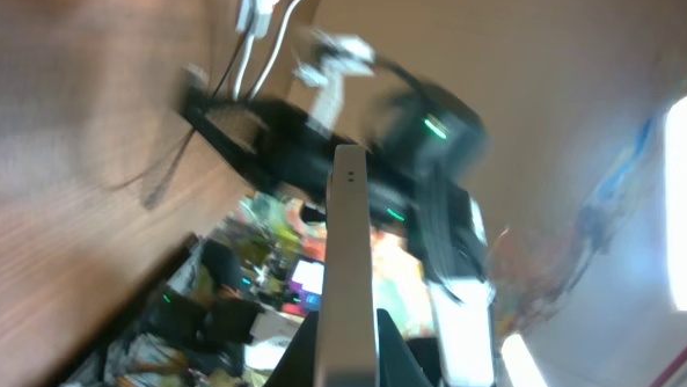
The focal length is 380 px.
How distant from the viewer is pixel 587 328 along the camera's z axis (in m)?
2.764

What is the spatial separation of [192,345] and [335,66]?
397 millimetres

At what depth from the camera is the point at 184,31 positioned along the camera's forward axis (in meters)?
0.346

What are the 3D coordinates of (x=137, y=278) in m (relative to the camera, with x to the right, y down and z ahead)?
(-0.263, 0.109, 0.477)

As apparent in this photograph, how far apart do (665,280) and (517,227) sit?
2277 mm

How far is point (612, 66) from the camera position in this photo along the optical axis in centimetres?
79.4

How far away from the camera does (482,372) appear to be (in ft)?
1.298

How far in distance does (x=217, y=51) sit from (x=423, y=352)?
1.388 ft

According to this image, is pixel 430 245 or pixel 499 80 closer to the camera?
pixel 430 245

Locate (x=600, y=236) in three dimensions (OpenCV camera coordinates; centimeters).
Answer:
(179.4, 30.4, 257.8)

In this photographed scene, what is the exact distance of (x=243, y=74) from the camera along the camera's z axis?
1.780 feet

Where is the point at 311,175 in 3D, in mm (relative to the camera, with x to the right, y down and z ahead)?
(-24, -13, 280)

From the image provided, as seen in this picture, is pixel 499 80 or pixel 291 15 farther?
pixel 499 80

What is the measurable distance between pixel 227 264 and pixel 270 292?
36.8 centimetres

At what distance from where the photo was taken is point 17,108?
213 mm

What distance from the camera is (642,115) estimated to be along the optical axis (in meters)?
0.824

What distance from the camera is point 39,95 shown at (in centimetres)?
22.3

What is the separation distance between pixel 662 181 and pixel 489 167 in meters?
2.233

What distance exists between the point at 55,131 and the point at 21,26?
0.071 meters

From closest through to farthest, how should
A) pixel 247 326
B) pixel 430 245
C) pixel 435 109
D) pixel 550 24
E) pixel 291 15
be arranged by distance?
pixel 435 109 → pixel 430 245 → pixel 247 326 → pixel 291 15 → pixel 550 24

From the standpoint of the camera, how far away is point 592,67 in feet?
2.622

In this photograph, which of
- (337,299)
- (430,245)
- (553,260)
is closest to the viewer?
(337,299)

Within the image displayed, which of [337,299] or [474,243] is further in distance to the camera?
[474,243]
